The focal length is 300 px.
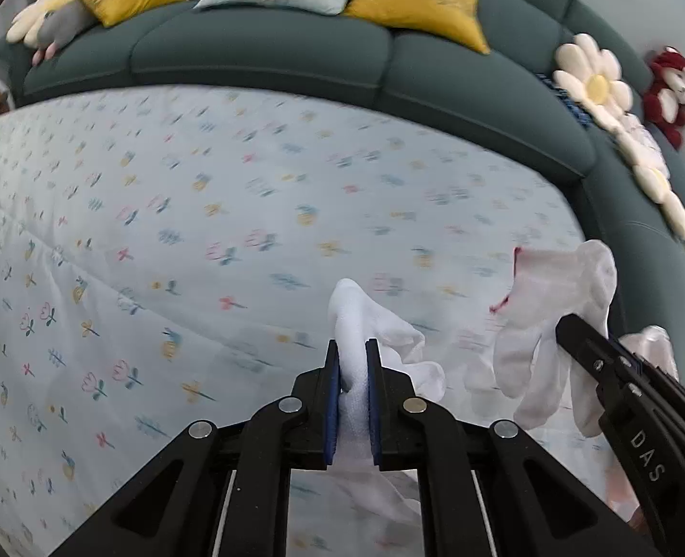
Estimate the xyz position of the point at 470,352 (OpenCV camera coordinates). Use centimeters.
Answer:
(9.4, 5.5, 19.8)

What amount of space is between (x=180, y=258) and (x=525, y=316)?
221 mm

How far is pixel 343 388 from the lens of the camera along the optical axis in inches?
3.94

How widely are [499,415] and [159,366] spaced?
0.24m

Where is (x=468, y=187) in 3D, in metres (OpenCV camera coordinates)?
(0.129, -0.094, 0.276)

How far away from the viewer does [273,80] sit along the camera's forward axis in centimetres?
56.0

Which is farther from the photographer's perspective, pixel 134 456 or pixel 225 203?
pixel 225 203

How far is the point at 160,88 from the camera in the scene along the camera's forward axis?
267mm

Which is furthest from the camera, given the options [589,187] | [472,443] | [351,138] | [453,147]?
[589,187]

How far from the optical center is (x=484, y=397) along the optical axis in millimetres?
184

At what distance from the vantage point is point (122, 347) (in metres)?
0.15

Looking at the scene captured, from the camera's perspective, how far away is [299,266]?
0.20 metres

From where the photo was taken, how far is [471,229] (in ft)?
0.82

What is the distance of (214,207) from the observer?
21.1 cm

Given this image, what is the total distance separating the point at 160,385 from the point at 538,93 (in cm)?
101.7

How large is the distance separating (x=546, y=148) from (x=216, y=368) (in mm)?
876

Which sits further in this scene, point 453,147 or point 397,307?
point 453,147

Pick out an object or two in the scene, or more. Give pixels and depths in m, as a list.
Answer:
- glove (357, 329): 0.111 m
- tablecloth (208, 199): 0.213 m
